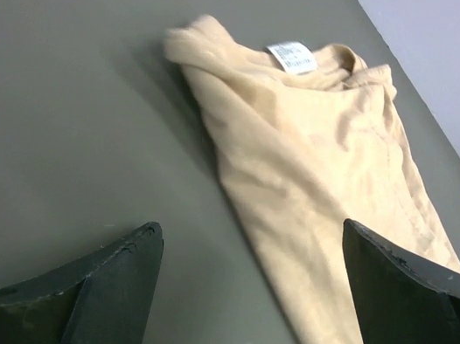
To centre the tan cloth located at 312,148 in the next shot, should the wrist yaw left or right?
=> right
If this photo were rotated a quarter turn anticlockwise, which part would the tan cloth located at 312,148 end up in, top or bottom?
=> top
